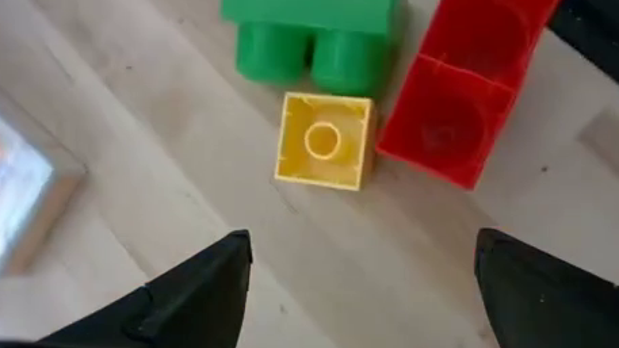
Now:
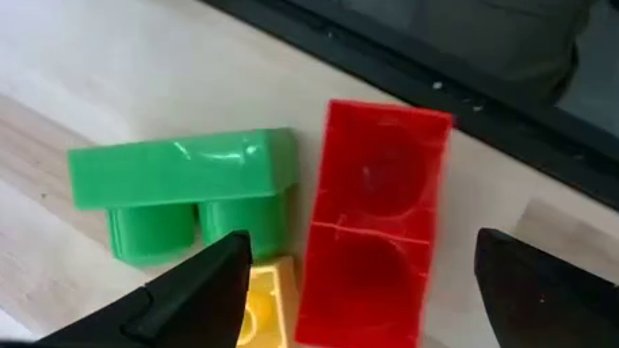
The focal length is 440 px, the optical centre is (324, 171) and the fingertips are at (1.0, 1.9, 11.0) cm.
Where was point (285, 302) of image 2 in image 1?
[368, 135]
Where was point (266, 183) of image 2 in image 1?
[383, 23]
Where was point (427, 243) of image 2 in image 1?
[513, 92]
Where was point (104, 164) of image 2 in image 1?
out of view
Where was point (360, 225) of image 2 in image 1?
[459, 66]
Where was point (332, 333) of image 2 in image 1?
[410, 148]
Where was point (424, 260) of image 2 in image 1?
[506, 106]
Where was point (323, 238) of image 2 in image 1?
[422, 70]
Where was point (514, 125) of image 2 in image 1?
[607, 38]
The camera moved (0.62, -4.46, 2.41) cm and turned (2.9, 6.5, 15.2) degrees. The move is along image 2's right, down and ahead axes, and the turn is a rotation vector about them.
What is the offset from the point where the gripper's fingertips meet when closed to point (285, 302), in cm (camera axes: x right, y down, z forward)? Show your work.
Match in image 1: (368, 135)
Lens distortion: small
Corrected for the turn = (368, 135) rotated by (-2.9, -6.5, -15.2) degrees = (310, 154)
Disparity in y = 154 − 302 = -148 px
Pixels from centre = 154 − 171 = -17 px
Depth = (focal length × move down − pixels from centre × move ahead) ÷ disparity = (440 × (-4.46) − (-17) × 2.41) ÷ (-148) = (-1962.4 − (-40.97)) ÷ (-148) = -1921.43 ÷ (-148) = 13.0 cm
Right of the camera = (x − centre x) × depth ÷ focal length = (285 − 324) × 13.0 ÷ 440 = -1.2 cm
Down from the camera = (y − centre y) × depth ÷ focal length = (302 − 171) × 13.0 ÷ 440 = 3.9 cm
From the fingertips = (right, down, depth) − fingertips = (-1.2, 3.9, 13.0) − (1.0, 1.9, 11.0) = (-2.2, 2.0, 2.0) cm
Is that point where the fingertips would close? no
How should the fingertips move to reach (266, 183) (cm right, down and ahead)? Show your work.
Match in image 1: (383, 23)
Lens distortion: small
Corrected for the turn = (383, 23) rotated by (-2.9, -6.5, -15.2) degrees = (296, 44)
Disparity in y = 44 − 183 = -139 px
Pixels from centre = 44 − 171 = -127 px
Depth = (focal length × move down − pixels from centre × move ahead) ÷ disparity = (440 × (-4.46) − (-127) × 2.41) ÷ (-139) = (-1962.4 − (-306.07)) ÷ (-139) = -1656.33 ÷ (-139) = 11.9 cm
Right of the camera = (x − centre x) × depth ÷ focal length = (266 − 324) × 11.9 ÷ 440 = -1.6 cm
Down from the camera = (y − centre y) × depth ÷ focal length = (183 − 171) × 11.9 ÷ 440 = 0.3 cm
From the fingertips = (right, down, depth) − fingertips = (-1.6, 0.3, 11.9) − (1.0, 1.9, 11.0) = (-2.6, -1.6, 0.9) cm
Is that point where the fingertips would close? maybe
